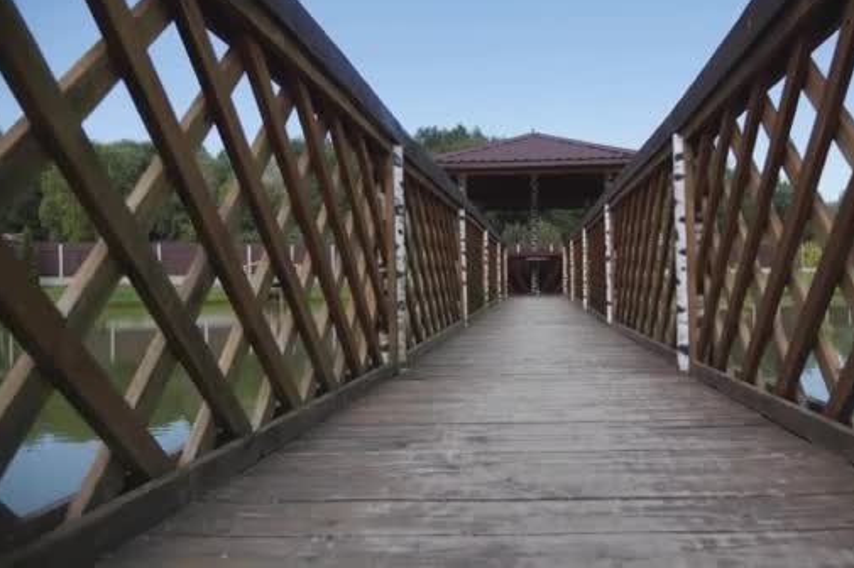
> Whats the length of the bridge support post at (680,252)
1. 614 cm
2. 121 cm
3. 208 cm
4. 357 cm
2
